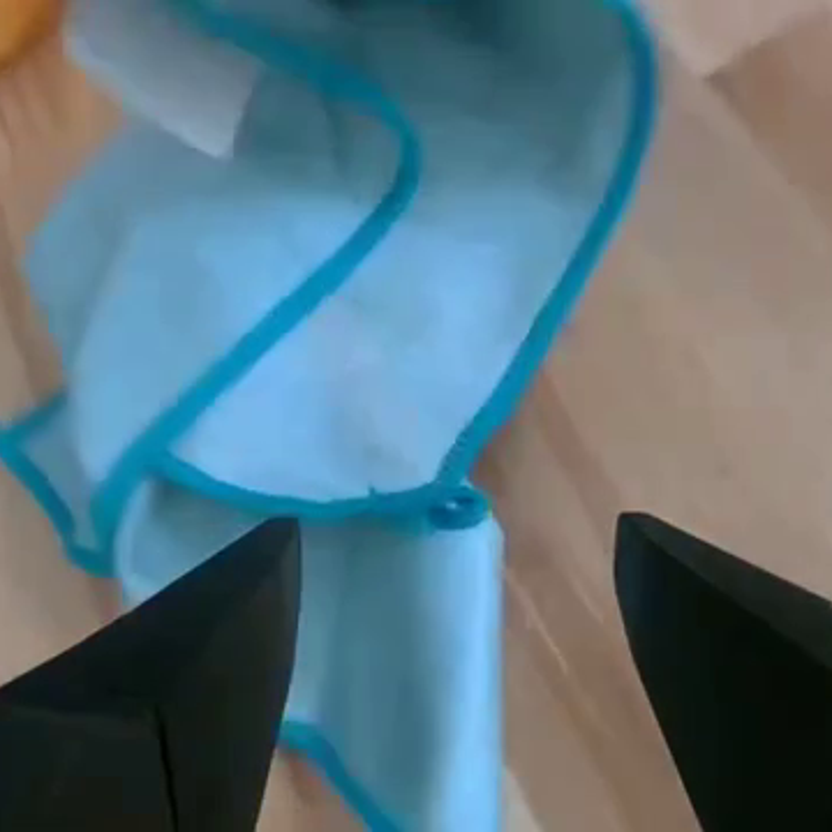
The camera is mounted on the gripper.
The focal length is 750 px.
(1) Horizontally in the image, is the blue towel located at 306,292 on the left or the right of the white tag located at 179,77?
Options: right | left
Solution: right
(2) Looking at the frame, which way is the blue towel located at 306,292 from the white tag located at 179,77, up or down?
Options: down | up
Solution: down
